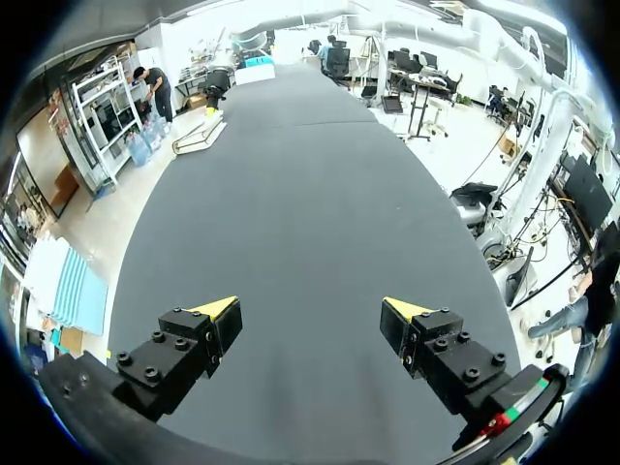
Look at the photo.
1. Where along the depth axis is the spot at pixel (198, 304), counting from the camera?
About 24.9 cm
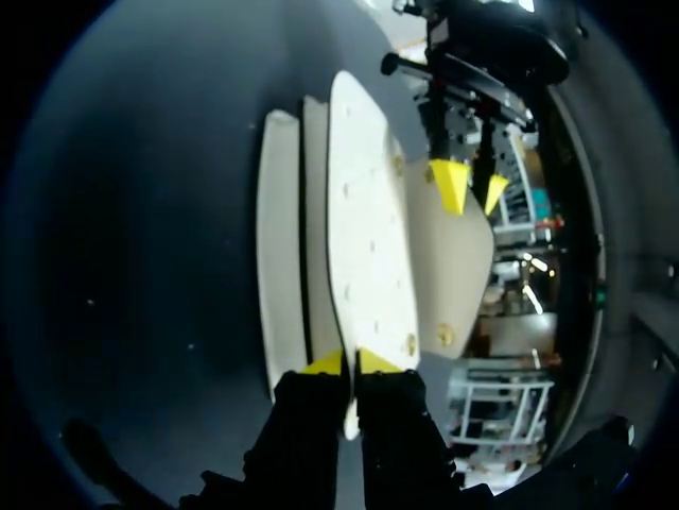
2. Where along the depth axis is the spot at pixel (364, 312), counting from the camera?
About 11.4 cm
